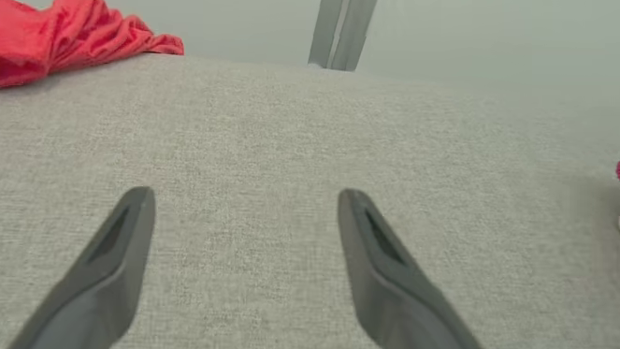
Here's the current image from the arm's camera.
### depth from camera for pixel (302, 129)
300 mm

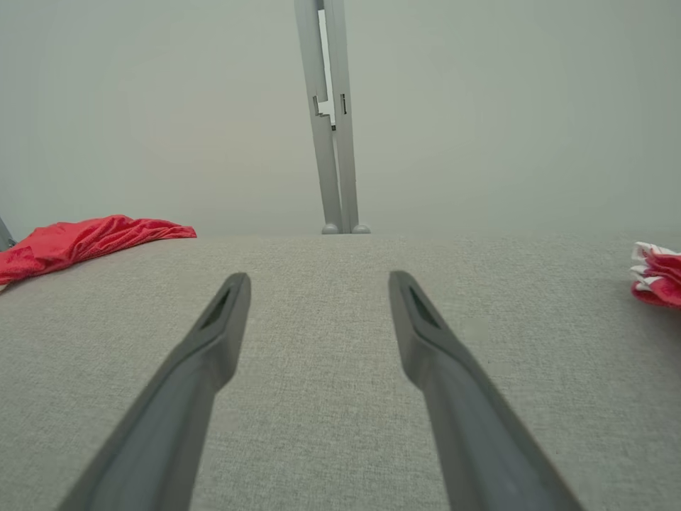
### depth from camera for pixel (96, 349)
289 mm

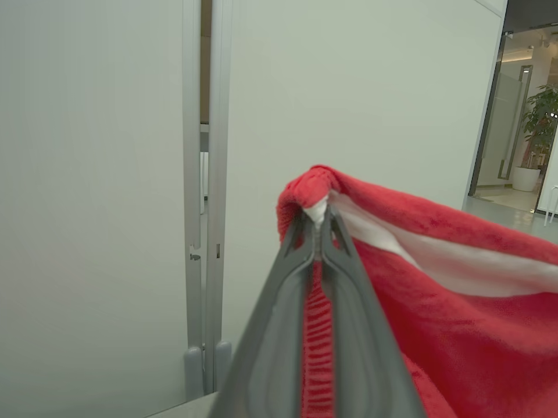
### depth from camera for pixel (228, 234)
671 mm

